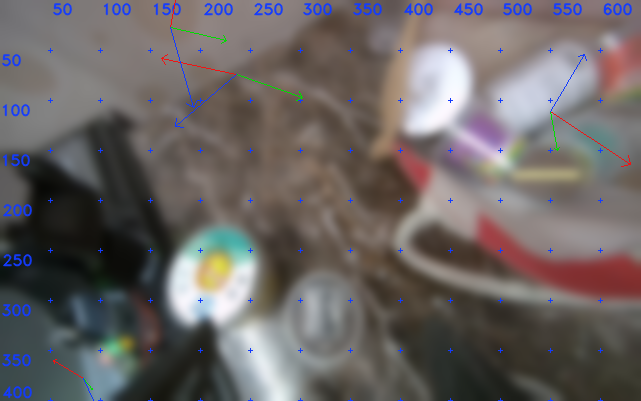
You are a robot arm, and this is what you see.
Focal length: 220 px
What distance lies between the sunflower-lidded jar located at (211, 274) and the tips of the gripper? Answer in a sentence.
The Euclidean distance from the gripper fingertips to the sunflower-lidded jar located at (211, 274) is 13 cm.
